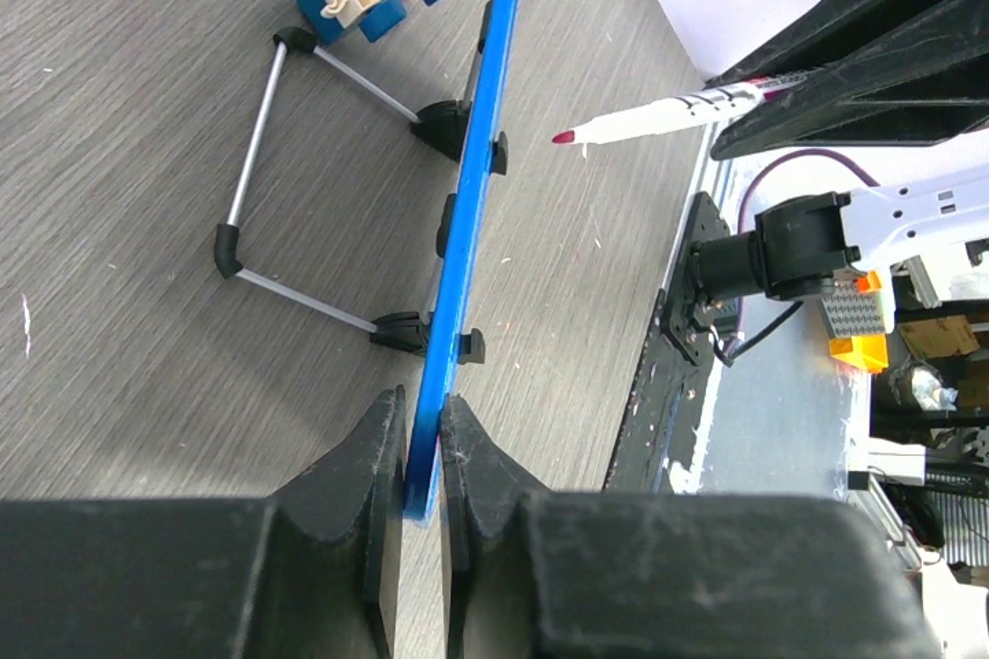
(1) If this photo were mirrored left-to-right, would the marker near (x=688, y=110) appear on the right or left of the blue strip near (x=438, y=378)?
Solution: left
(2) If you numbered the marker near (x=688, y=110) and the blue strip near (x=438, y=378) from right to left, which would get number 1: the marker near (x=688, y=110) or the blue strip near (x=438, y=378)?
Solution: the marker
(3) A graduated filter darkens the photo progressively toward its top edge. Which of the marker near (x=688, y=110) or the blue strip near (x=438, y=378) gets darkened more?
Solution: the marker
